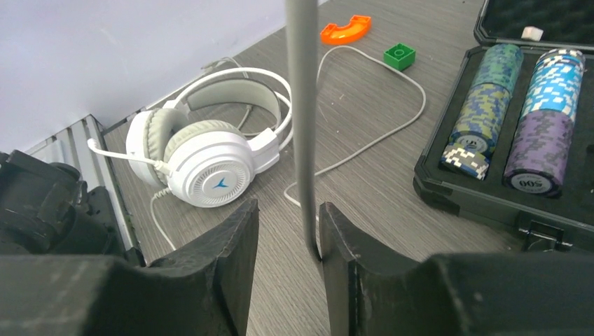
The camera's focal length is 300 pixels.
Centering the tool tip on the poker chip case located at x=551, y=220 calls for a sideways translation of 20.0 centimetres right.
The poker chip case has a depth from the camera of 22.8 centimetres.
